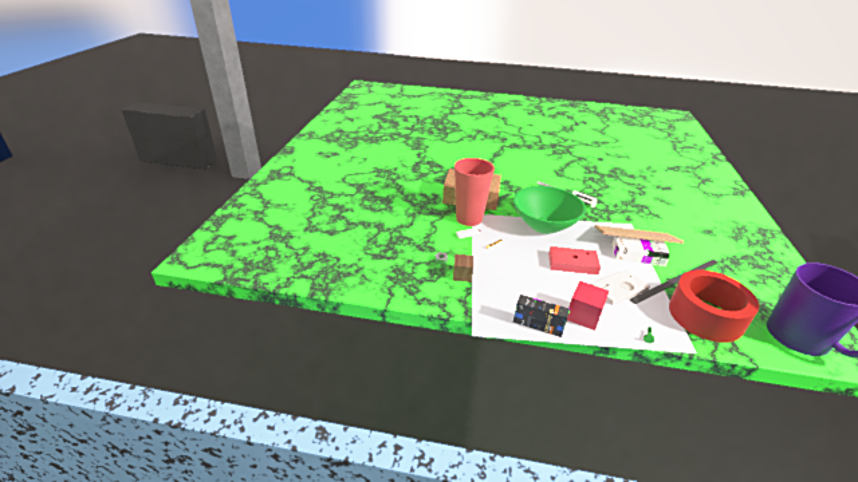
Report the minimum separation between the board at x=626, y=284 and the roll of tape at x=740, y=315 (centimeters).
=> 3.4
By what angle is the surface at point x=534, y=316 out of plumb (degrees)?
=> 0
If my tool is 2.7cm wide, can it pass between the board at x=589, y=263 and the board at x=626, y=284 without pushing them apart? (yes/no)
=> no
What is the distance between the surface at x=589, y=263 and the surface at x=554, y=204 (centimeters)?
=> 17.5
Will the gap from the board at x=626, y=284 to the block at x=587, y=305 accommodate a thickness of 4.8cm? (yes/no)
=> no
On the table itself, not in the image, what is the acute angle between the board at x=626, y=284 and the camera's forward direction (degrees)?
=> 60
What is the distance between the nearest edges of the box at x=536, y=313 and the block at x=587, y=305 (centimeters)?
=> 1.9
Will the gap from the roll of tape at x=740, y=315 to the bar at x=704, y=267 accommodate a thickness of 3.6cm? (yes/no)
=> no
